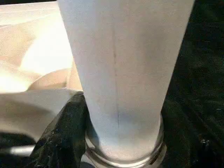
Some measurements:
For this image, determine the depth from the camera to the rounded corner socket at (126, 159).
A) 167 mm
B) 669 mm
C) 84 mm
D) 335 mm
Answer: C
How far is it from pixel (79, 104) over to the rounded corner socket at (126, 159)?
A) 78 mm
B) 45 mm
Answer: B
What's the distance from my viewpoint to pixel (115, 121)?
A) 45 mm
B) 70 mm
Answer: B
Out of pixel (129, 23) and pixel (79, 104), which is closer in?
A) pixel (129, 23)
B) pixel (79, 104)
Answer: A
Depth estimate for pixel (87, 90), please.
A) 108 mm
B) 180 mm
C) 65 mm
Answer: C
